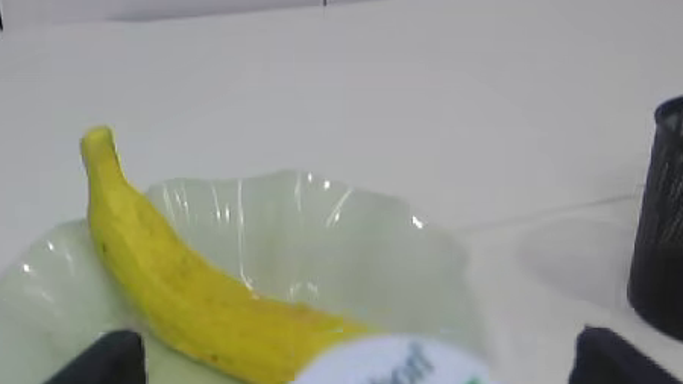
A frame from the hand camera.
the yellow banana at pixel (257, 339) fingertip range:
21.7 centimetres
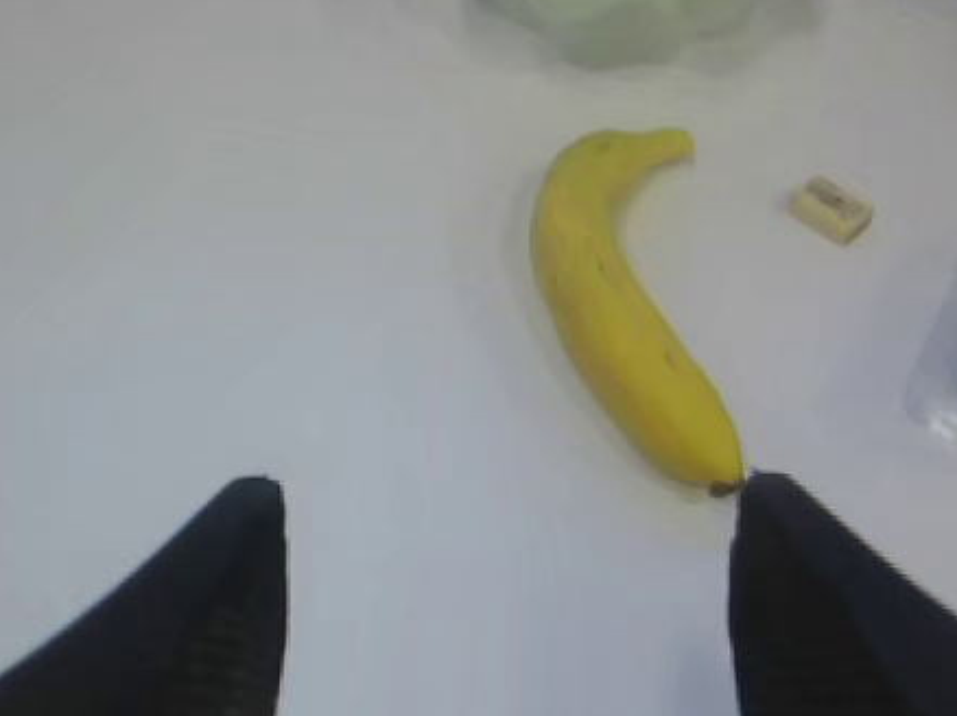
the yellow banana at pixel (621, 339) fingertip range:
29.2 centimetres
